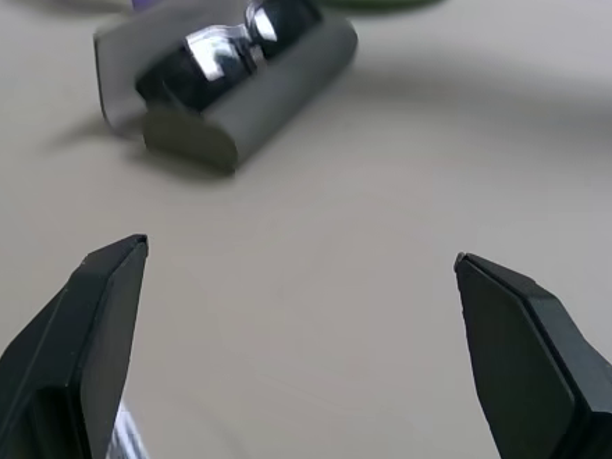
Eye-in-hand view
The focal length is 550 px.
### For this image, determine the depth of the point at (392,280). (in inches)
Approximately 8.3 inches.

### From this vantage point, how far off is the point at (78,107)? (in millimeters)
That's 307 millimeters.

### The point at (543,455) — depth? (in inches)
About 3.5 inches.

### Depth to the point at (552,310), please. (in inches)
Somewhere near 3.9 inches.

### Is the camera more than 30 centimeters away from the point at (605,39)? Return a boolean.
true

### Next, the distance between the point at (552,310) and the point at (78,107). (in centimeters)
~28.4 centimeters

